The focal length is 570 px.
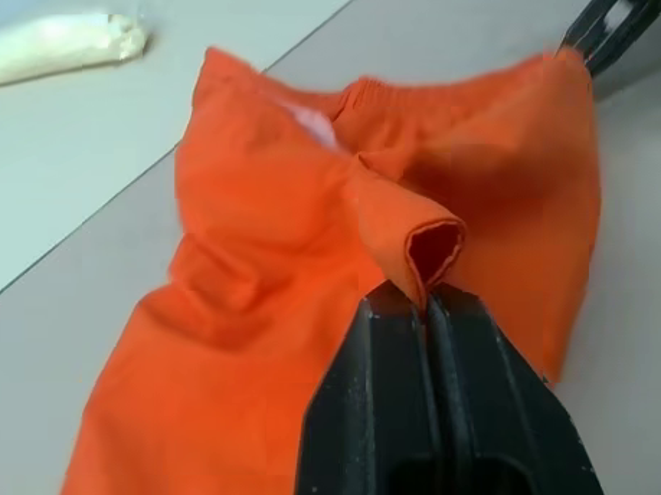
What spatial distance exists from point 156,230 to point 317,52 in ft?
0.647

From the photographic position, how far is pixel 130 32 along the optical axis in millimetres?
517

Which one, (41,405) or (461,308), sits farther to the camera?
(41,405)

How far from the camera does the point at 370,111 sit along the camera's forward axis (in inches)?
13.85

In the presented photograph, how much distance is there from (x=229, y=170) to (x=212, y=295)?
0.071 metres

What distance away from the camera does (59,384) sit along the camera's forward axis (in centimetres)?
29.9

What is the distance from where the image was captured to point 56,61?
20.81 inches

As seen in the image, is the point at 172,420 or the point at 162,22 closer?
the point at 172,420

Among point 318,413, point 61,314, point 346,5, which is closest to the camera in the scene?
point 318,413

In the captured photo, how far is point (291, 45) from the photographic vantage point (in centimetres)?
47.2

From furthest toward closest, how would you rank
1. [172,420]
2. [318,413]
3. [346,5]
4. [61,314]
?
[346,5]
[61,314]
[172,420]
[318,413]

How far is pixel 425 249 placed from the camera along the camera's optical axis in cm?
8.4

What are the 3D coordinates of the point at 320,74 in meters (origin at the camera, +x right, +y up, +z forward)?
(-0.007, 0.129, 0.432)

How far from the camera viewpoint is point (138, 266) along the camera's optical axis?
344 mm

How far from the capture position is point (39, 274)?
36.4 centimetres

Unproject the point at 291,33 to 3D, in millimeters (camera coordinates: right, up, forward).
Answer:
(-32, 178, 485)

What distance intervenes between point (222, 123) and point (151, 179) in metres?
0.101

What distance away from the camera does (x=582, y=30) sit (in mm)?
315

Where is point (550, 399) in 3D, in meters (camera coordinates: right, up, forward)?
(0.026, -0.018, 0.066)

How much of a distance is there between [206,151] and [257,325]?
0.377 ft

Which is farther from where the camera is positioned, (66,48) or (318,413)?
(66,48)

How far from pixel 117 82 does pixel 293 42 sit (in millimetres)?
156

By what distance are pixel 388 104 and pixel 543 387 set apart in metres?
0.306
